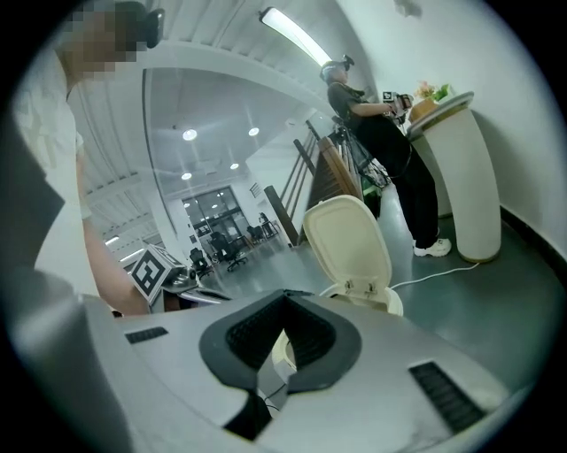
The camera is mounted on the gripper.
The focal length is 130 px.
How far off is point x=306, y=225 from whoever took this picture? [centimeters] About 37 centimetres.
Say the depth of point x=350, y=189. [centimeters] About 166 centimetres.
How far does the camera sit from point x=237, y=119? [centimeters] About 409 centimetres.
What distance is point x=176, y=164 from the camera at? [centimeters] About 436 centimetres.
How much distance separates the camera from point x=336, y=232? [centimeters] About 31 centimetres.
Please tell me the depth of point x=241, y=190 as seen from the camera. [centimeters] About 645 centimetres.
